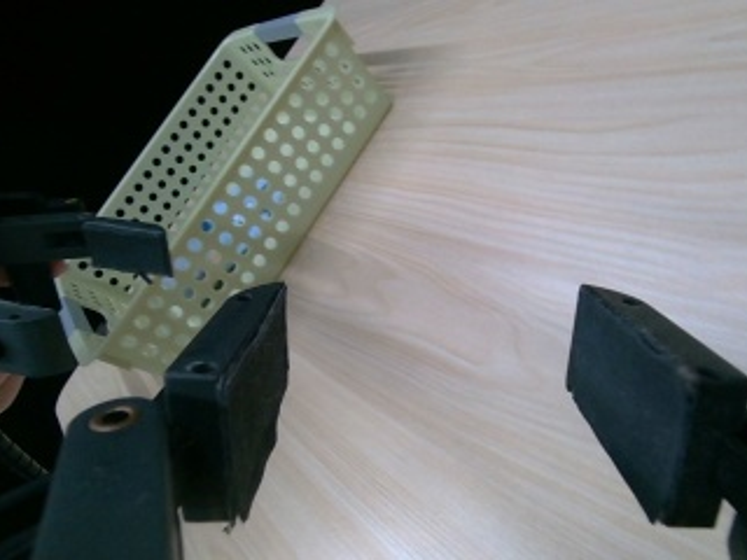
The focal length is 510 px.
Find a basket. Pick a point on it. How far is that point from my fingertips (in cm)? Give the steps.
Where the fingertips would meet: pixel (419, 309), depth: about 11.2 cm
Basket: pixel (248, 157), depth: about 33.9 cm
Ahead = object depth - fingertip depth = 33.9 - 11.2 = 22.7 cm
Right of the fingertips: about -9.6 cm
Down from the fingertips: about -8.8 cm
Straight-line distance = sqrt(ahead^2 + right^2 + down^2) = sqrt(22.7^2 + (-9.6)^2 + (-8.8)^2) = 26.2 cm
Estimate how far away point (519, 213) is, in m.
0.268
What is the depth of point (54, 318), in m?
0.162
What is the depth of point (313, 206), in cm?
38.4
